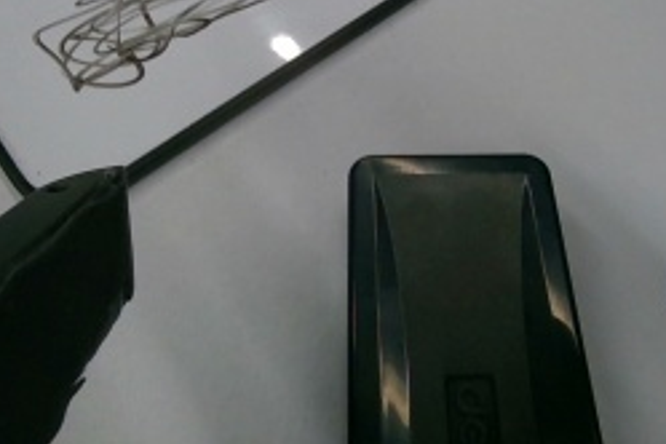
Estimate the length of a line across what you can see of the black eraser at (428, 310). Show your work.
Physical span ≈ 4.9 cm
Endpoints: (349, 310), (576, 310)
Span in pixels = 576 - 349 = 227 px
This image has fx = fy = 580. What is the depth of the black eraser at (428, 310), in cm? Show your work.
Depth = focal length × physical span / span in pixels = 580 × 4.9 / 227 = 12.5 cm
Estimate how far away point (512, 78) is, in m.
0.187
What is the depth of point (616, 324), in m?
0.149
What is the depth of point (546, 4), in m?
0.203
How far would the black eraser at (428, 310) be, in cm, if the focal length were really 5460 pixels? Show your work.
Depth = focal length × physical span / span in pixels = 5460 × 4.9 / 227 = 117.9 cm
